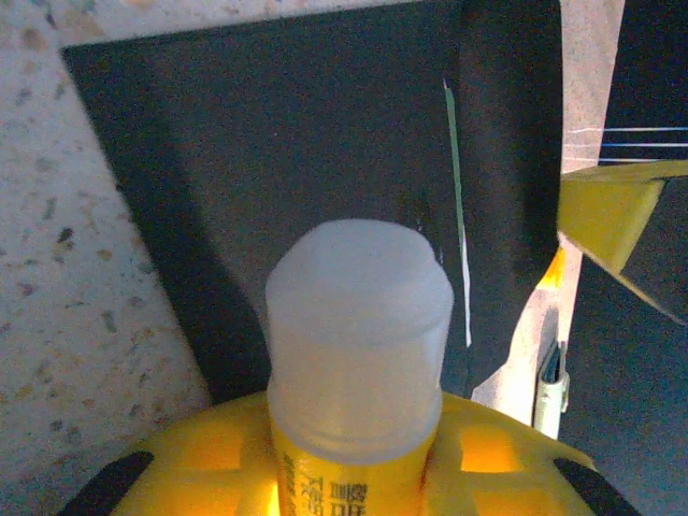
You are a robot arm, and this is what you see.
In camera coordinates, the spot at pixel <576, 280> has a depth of 47.5 cm.
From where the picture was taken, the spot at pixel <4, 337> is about 5.4 cm away.
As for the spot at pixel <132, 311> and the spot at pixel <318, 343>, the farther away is the spot at pixel <132, 311>.
